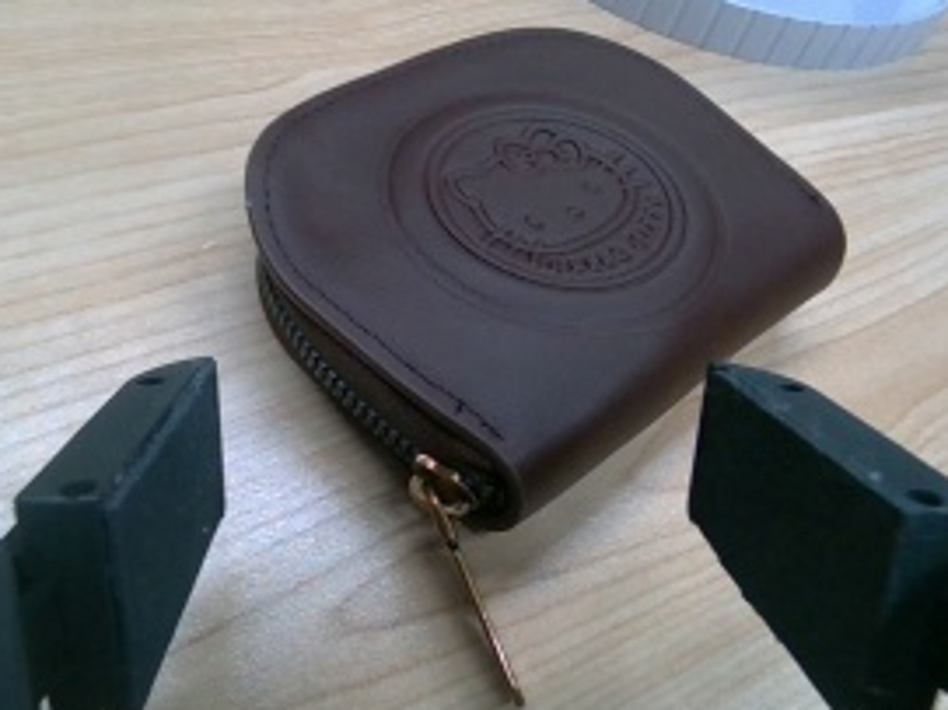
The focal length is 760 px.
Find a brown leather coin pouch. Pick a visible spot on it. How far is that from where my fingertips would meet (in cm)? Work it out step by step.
Where the fingertips would meet: at (449, 418), depth ~ 11.4 cm
Brown leather coin pouch: at (540, 236), depth ~ 13.4 cm
Forward = object depth - fingertip depth = 13.4 - 11.4 = 2.0 cm
Right of the fingertips ~ 1.8 cm
Down from the fingertips ~ -3.1 cm
Distance = sqrt(forward**2 + right**2 + down**2) = sqrt(2.0**2 + 1.8**2 + (-3.1)**2) = 4.1 cm
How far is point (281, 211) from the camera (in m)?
0.128
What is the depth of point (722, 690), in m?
0.120
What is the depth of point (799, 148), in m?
0.212
